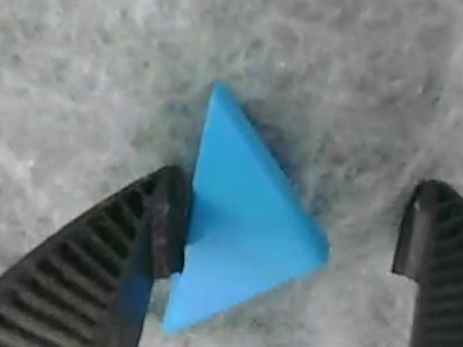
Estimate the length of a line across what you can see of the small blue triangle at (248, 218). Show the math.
True size: about 2.2 cm
Edges: (192, 207), (323, 235)
Apparent size = sqrt((323 - 192)^2 + (235 - 207)^2) = 134 px
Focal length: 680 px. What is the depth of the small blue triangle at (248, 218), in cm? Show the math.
Depth = focal length * true size / apparent size = 680 * 2.2 / 134 = 11.2 cm
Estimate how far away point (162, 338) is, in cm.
13.1
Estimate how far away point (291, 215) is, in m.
0.112
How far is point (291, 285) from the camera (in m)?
0.127
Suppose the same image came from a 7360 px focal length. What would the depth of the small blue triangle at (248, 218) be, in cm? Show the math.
Depth = focal length * true size / apparent size = 7360 * 2.2 / 134 = 120.8 cm
